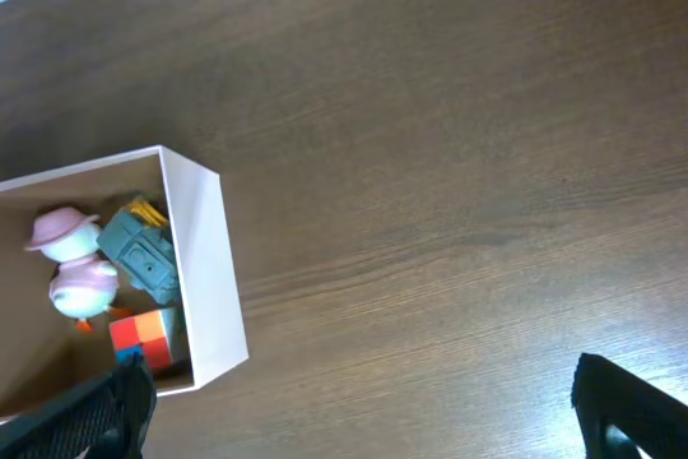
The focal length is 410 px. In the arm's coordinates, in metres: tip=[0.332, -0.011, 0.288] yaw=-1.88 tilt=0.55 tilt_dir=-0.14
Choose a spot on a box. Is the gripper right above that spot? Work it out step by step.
Box: pixel (32, 357)
Where the gripper would land: (386, 300)
Error right in the picture ≈ -0.320 m
Error up in the picture ≈ -0.053 m
Picture right, in the arm's axes = (cos(yaw), sin(yaw)) = (cos(-1.88), sin(-1.88)) = (-0.304, -0.953)
Picture up, in the arm's axes = (-sin(yaw), cos(yaw)) = (0.953, -0.304)
Move = error right × picture right + error up × picture up = -0.320 × (-0.304, -0.953) + (-0.053) × (0.953, -0.304) = (0.047, 0.321) m
Target = tip + move = (0.332, -0.011) + (0.047, 0.321) = (0.379, 0.310) m
Length of the move = √(0.047² + 0.321²) = 0.324 m
Lined up (within 0.02 m)? 0.324 ≥ 0.02, so no
